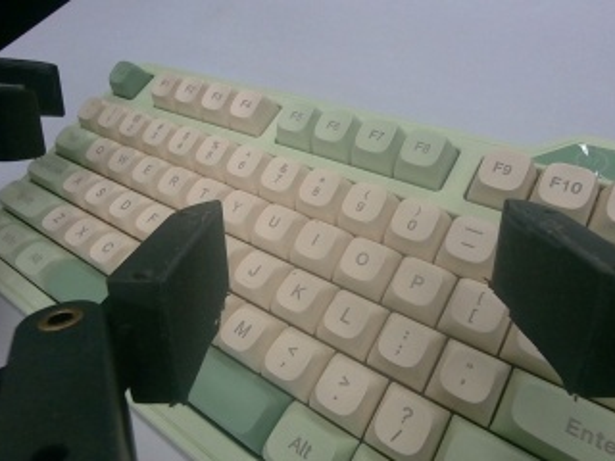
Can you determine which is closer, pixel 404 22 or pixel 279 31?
pixel 404 22

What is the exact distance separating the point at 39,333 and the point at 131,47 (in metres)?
0.33

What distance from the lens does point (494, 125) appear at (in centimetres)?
19.3

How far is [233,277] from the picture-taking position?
0.488ft

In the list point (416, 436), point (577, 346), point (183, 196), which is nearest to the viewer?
point (577, 346)

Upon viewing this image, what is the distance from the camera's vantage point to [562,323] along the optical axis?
7.0 cm

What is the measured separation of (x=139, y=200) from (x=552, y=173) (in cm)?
16.0

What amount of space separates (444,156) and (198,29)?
0.26 metres

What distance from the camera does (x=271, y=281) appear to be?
14.2cm

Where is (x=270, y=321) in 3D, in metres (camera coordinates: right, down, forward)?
(-0.012, 0.029, 0.136)

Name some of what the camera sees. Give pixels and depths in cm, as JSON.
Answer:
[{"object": "keys", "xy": [358, 260], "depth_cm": 13.6}]

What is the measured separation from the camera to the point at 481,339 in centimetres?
11.3

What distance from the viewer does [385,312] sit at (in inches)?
4.98

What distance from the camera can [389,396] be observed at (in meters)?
0.11

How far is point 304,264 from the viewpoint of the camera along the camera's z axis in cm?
14.5

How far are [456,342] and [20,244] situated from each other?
18.6 centimetres

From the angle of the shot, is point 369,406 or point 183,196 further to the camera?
point 183,196

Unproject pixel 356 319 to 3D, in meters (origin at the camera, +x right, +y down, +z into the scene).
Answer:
(0.015, 0.027, 0.126)
